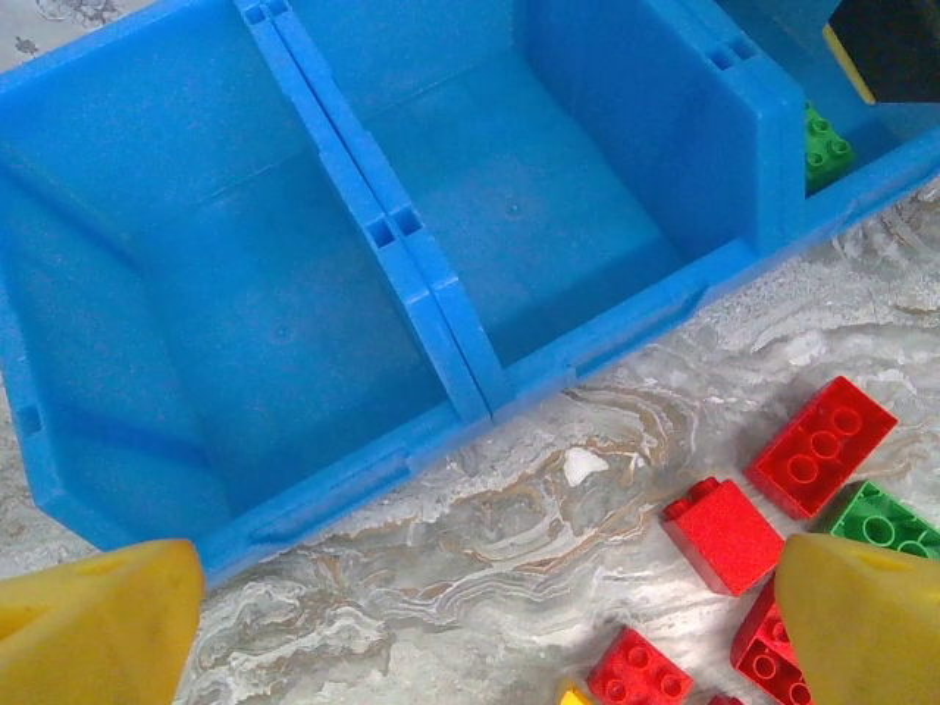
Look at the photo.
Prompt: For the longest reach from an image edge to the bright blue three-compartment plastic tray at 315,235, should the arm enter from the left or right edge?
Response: Right

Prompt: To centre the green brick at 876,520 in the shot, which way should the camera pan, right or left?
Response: Right

